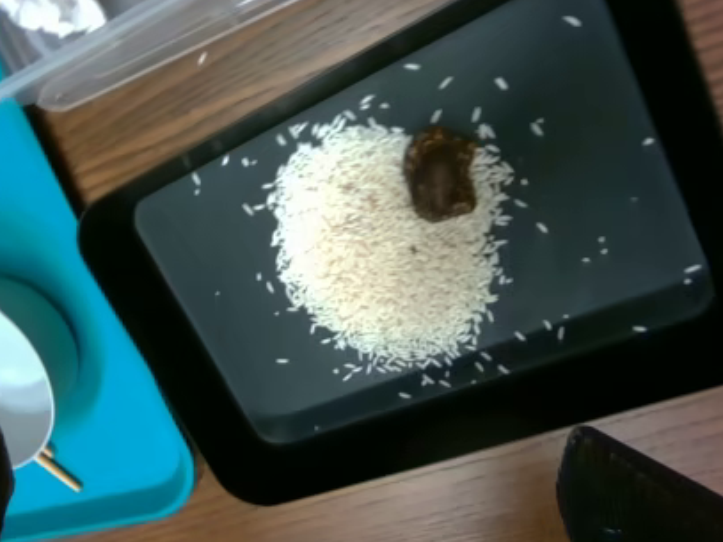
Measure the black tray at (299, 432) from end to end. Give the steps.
Actual size: about 27.0 cm
Edges: (140, 347), (722, 134)
Size in pixels = sqrt((722 - 140)^2 + (347 - 134)^2) = 620 px
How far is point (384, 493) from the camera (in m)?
0.340
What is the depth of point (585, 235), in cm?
26.4
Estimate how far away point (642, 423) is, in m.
0.288
